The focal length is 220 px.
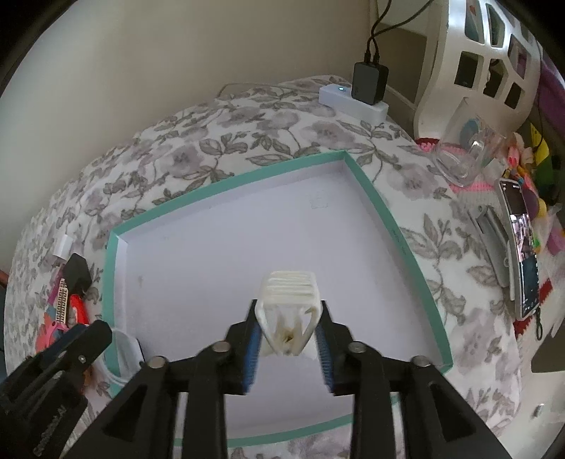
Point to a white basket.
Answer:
(487, 60)

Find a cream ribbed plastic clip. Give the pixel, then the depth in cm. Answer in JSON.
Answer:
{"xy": [288, 295], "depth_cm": 10.0}

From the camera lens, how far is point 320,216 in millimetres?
213

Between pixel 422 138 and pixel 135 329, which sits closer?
pixel 135 329

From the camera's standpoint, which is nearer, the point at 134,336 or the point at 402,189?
the point at 134,336

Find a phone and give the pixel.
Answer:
(523, 247)

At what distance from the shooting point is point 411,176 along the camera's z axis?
23.2cm

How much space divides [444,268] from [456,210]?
0.289ft

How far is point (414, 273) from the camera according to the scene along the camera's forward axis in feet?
0.520

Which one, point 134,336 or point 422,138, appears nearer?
point 134,336

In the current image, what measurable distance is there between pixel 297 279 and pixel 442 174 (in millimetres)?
270

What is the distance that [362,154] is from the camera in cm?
25.4

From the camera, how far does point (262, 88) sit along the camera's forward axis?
1.225ft

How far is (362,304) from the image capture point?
17.2 centimetres

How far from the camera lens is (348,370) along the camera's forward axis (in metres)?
0.070

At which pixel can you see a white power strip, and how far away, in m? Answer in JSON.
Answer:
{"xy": [353, 101], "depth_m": 0.275}

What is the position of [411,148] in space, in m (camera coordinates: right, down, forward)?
(0.183, -0.147, 0.256)

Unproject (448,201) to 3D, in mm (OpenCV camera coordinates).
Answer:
(203, -60, 212)

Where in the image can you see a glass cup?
(466, 155)

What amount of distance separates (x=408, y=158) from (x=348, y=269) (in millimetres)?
193

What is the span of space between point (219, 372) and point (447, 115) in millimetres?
425

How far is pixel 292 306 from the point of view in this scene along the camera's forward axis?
94 millimetres
